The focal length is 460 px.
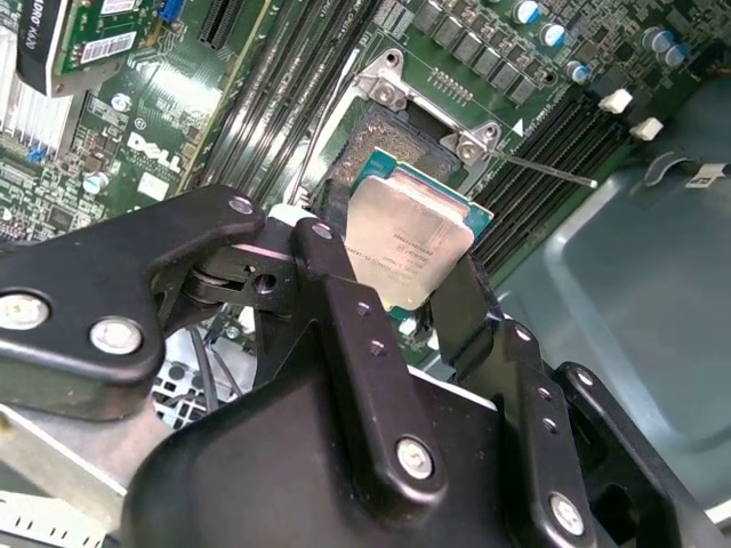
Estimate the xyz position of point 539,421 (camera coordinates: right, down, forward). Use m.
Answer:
(0.033, 0.028, 0.084)

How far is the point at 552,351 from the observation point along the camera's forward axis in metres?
0.202

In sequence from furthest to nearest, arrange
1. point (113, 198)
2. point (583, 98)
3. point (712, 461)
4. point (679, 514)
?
1. point (113, 198)
2. point (583, 98)
3. point (712, 461)
4. point (679, 514)

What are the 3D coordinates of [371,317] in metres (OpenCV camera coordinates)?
(0.002, 0.009, 0.085)

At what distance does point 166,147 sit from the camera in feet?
0.713

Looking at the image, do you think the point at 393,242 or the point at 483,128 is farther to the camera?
the point at 483,128

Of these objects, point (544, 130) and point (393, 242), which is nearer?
point (393, 242)

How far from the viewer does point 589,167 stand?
0.216 m

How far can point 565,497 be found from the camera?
0.230 feet

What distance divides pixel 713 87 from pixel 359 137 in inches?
6.04

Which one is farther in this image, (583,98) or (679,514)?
(583,98)

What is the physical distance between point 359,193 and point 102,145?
0.497ft

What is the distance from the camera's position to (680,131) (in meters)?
0.197

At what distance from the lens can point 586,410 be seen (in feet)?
0.341

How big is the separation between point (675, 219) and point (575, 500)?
15.6cm

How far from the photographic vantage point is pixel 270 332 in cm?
10.6

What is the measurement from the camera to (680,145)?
19.4 cm

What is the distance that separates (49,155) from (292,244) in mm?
184

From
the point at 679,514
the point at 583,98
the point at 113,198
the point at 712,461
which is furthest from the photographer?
the point at 113,198

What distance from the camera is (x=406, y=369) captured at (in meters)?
0.077

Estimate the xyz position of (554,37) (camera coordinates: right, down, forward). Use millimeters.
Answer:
(77, -95, 181)

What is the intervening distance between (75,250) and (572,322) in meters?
0.192

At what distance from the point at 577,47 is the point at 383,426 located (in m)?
0.192
